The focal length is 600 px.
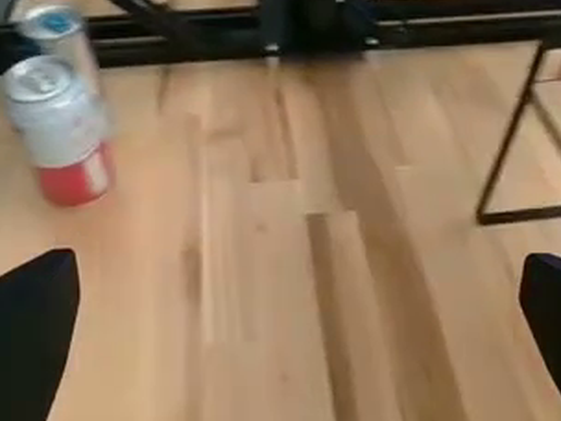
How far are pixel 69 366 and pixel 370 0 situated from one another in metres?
0.502

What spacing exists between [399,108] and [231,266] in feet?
0.806

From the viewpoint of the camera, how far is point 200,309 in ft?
1.502

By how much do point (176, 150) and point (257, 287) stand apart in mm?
169

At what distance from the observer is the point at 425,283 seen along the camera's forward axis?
0.473 m

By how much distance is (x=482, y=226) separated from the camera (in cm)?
50.8

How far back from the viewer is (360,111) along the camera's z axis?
59.5 centimetres

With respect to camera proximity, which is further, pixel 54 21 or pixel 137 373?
pixel 54 21

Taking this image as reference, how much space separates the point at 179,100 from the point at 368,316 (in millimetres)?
298

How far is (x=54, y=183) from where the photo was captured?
48.5cm

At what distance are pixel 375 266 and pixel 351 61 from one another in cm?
26.3

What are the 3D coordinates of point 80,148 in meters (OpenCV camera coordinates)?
(-0.160, -0.049, 0.468)

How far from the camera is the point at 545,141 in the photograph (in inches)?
22.46

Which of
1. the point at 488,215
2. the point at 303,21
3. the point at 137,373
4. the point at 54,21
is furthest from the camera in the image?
the point at 303,21

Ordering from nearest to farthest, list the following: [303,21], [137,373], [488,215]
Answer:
[137,373], [488,215], [303,21]

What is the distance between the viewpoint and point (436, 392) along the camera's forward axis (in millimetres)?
418

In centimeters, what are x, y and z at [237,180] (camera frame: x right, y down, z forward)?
(-3.9, -2.8, 53.8)

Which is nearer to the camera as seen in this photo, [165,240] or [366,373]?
[366,373]

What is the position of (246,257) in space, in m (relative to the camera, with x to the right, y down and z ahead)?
(-0.028, 0.037, 0.487)

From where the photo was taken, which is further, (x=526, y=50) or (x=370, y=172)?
(x=526, y=50)

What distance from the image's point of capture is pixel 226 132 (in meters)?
0.578

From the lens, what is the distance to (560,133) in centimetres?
37.0

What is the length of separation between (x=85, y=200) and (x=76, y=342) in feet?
0.418
